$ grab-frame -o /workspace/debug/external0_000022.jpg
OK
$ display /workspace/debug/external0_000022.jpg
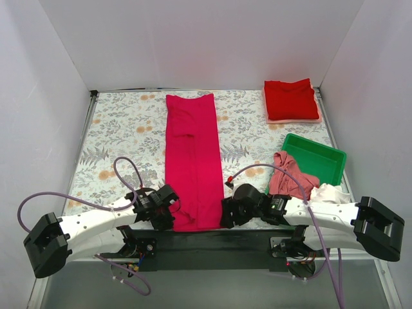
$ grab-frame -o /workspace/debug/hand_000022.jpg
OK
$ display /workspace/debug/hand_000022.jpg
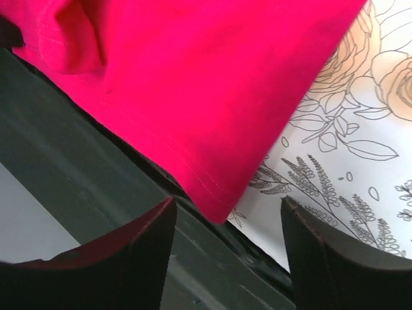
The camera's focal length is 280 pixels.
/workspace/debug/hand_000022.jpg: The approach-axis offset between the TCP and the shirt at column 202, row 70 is 4.8cm.
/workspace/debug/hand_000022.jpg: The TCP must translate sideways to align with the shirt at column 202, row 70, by 1.3cm left.
